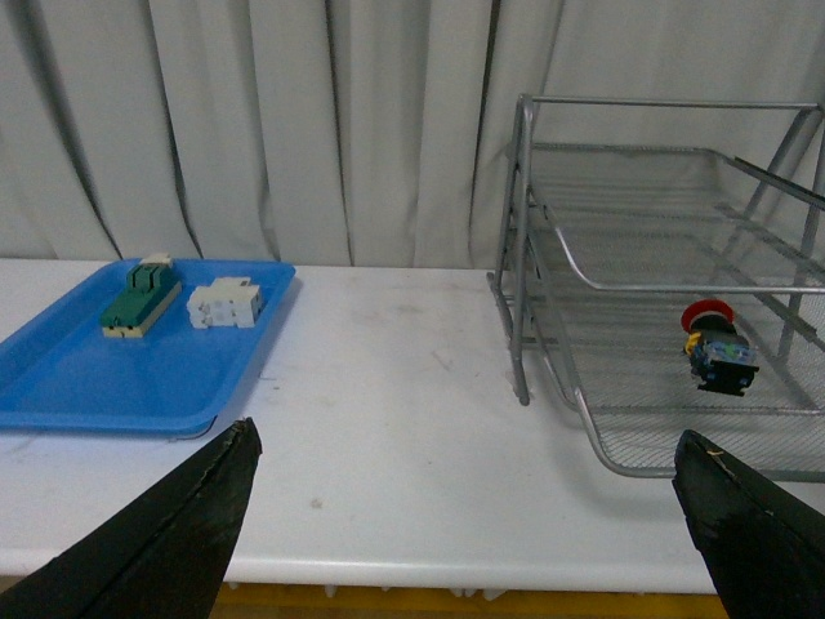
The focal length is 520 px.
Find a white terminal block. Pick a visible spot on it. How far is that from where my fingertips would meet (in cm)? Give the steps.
Where the fingertips would meet: at (457, 425), depth ≈ 10.2 cm
White terminal block: at (226, 303), depth ≈ 59.3 cm
Forward = object depth − fingertip depth = 59.3 − 10.2 = 49.1 cm
Right of the fingertips ≈ -22.3 cm
Down from the fingertips ≈ -3.7 cm
Straight-line distance = √(forward² + right² + down²) = √(49.1² + (-22.3)² + (-3.7)²) = 54.1 cm
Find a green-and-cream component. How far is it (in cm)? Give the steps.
Pixel: (139, 301)
Edges: (125, 287), (160, 315)
Apparent span = √((160 − 125)² + (315 − 287)²) = 45 px
Real span ≈ 5.6 cm
Depth = focal length × real span / apparent span = 520 × 5.6 / 45 = 64.7 cm
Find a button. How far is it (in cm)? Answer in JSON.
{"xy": [718, 346], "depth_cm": 36.7}
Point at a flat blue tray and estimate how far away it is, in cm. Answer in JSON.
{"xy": [77, 388], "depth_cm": 51.0}
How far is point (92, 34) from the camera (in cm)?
57.5
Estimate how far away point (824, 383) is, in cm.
50.7
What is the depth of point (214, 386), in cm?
51.6
